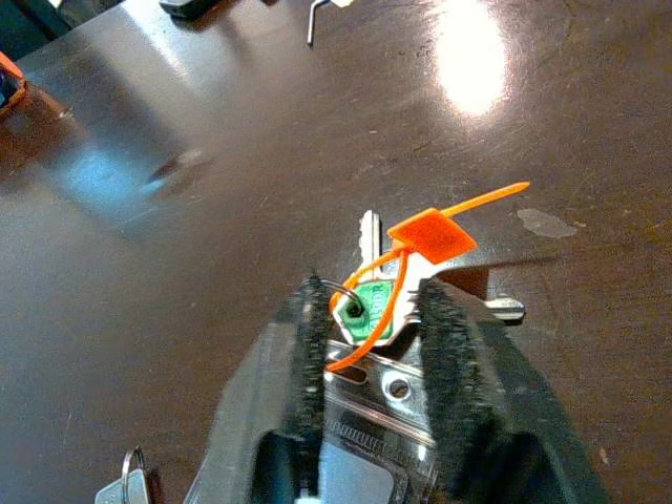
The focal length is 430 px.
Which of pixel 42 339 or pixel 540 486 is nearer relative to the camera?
pixel 540 486

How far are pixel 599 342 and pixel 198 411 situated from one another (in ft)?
0.403

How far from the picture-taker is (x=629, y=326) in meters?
0.102

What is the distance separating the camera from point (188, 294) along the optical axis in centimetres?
17.2

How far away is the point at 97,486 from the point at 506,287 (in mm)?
150

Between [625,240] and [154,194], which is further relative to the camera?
[154,194]

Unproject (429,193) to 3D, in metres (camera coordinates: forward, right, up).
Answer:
(0.148, 0.035, 0.019)

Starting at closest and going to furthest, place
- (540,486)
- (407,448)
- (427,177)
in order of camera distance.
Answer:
(540,486)
(407,448)
(427,177)

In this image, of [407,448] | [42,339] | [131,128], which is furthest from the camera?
[131,128]

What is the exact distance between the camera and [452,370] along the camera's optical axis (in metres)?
0.083

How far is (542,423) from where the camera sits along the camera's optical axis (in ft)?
0.223

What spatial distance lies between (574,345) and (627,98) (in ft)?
0.293

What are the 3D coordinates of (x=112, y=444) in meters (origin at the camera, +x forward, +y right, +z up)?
(0.147, -0.079, -0.071)

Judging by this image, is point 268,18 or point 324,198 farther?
point 268,18

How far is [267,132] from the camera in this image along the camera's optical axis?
212 millimetres

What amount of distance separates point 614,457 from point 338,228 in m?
0.106

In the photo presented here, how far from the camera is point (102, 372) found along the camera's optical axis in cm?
16.9

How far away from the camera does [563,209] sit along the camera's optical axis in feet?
0.409

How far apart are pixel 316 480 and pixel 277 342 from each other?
1.05 inches

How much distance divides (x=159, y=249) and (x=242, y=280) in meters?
0.060

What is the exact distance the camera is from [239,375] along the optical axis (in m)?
0.081

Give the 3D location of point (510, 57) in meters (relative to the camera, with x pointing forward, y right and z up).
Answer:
(0.169, 0.075, 0.079)

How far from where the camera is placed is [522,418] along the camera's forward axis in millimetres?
68
